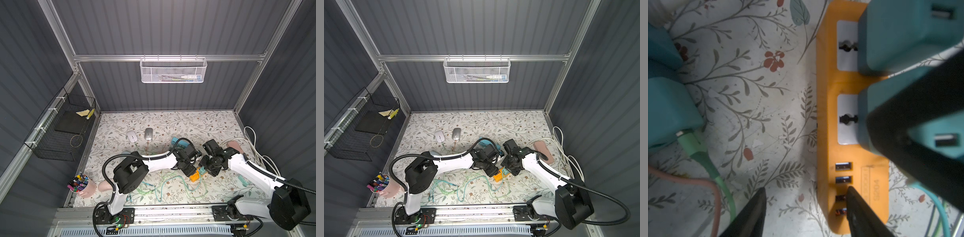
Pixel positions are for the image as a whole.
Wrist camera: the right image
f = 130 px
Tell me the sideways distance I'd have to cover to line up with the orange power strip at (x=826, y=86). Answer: For the orange power strip at (x=826, y=86): 15mm right.
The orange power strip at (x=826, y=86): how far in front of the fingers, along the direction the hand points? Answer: About 29mm along the axis.
